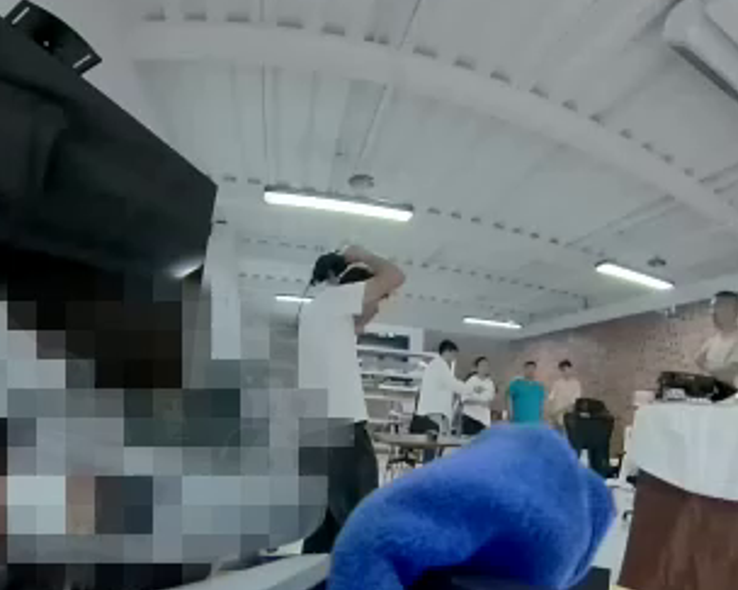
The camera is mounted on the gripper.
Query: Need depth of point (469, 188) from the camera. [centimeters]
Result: Around 334.9 centimeters.
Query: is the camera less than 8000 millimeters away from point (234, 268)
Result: Yes
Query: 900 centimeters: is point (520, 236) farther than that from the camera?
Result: No
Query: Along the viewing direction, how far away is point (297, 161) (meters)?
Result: Looks like 3.149 meters.
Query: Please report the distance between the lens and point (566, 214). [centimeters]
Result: 350.2 centimeters.
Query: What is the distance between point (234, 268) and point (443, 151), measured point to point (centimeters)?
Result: I get 292.2 centimeters.
